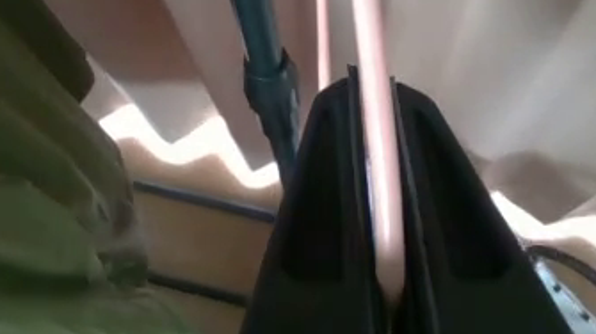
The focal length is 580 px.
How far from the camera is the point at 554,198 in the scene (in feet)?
3.245

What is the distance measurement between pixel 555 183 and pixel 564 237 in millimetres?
231

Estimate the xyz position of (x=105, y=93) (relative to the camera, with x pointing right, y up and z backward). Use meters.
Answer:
(-0.375, 0.146, -1.153)

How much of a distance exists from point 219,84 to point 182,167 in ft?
1.530

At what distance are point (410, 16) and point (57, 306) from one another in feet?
1.412

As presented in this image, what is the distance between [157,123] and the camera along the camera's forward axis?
3.865ft

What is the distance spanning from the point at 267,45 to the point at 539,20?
0.374 m

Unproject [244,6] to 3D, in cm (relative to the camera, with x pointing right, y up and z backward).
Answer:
(-2.4, 7.4, -26.4)

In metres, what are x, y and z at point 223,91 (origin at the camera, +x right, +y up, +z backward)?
(-0.102, 0.105, -0.808)

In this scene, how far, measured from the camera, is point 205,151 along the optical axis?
122.8cm

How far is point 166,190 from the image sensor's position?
1.202 m

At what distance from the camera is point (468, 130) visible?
0.833m

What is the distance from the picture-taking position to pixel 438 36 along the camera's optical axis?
62.8cm

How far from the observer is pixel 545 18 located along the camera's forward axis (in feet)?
1.807

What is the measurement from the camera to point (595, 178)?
0.877m

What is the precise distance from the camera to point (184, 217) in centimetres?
119.1
